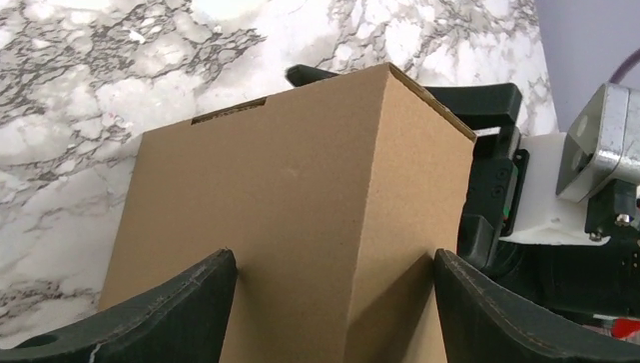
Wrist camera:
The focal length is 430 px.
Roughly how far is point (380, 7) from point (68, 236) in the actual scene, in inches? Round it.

13 in or so.

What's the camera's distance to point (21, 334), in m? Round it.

0.22 m from the camera.

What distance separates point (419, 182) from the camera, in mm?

Point (419, 182) sits about 137 mm away.

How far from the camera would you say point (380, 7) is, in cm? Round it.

Somewhere near 41 cm.

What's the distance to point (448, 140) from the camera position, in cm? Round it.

It's about 15 cm away.

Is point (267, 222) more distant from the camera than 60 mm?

Yes

